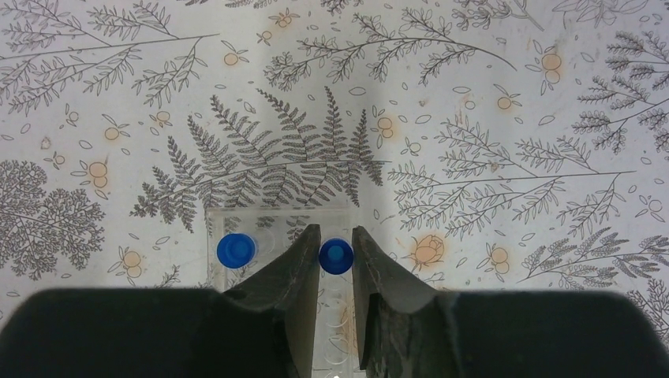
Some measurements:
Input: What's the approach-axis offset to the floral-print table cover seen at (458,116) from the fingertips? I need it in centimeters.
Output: 9.5
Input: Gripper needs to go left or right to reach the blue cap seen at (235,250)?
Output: left
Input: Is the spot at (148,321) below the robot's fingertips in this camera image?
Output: yes
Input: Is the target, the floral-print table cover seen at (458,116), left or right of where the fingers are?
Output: right
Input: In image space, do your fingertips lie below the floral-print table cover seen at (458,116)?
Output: yes
